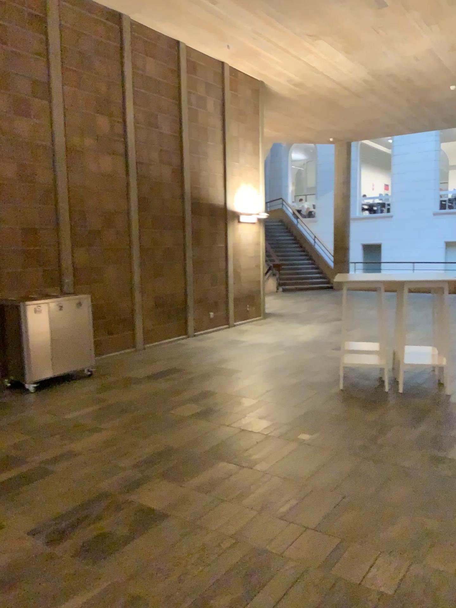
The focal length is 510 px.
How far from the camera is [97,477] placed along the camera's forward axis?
11.3 ft

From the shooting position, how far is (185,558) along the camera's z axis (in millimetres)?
2545

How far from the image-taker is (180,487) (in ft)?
10.8

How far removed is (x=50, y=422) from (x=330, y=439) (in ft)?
7.97

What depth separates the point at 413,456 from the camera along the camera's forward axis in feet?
12.0

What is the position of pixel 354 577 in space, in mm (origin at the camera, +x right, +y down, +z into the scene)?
(584, 1285, 2377)

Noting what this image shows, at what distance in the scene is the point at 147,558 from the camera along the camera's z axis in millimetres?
2553

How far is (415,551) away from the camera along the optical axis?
256cm

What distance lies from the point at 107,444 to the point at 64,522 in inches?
44.3

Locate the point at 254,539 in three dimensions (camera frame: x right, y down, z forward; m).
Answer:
(0.13, 1.26, 2.70)

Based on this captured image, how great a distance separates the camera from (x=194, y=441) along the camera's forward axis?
4027 mm

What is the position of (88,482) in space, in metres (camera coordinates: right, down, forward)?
(-0.94, 1.20, 3.38)

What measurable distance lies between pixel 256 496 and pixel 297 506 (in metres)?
0.26

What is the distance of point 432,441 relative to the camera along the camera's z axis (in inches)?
154

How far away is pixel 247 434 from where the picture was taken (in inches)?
163
